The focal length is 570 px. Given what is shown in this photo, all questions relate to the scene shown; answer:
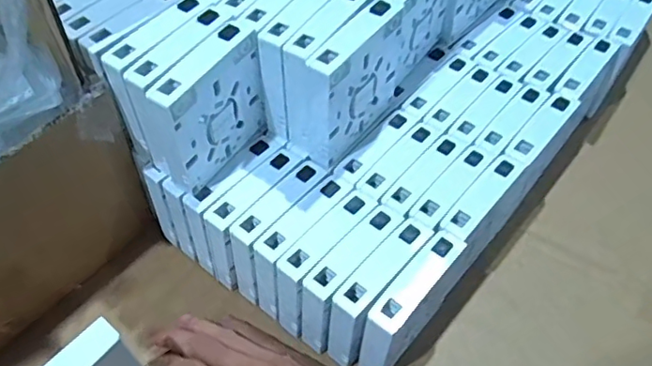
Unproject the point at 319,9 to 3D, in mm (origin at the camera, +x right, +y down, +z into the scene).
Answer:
(-6, -114, 391)

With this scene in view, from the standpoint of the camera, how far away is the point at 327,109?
0.38m

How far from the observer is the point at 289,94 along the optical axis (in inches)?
15.64

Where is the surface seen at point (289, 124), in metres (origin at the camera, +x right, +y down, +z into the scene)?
(-0.028, -0.042, 0.420)

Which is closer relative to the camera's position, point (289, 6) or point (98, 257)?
point (289, 6)

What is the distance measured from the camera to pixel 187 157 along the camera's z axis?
1.214 ft

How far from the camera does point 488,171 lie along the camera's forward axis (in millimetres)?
421

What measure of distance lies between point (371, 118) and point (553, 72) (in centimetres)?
16.1

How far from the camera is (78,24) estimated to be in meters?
0.38

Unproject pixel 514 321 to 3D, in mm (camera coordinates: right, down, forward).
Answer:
(145, 108, 442)

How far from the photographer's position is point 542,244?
1.592 feet

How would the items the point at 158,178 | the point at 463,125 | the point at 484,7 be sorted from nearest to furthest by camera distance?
the point at 158,178 → the point at 463,125 → the point at 484,7

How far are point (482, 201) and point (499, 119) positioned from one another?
0.264ft

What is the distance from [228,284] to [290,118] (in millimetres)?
138

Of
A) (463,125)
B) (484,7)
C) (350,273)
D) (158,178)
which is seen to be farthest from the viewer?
(484,7)

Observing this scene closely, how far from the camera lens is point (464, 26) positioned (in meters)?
0.51

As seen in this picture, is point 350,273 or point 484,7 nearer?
point 350,273

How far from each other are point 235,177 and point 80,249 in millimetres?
138

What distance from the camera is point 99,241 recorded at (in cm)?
43.7

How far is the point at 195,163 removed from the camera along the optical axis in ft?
1.26

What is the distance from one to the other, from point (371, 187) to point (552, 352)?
0.18m
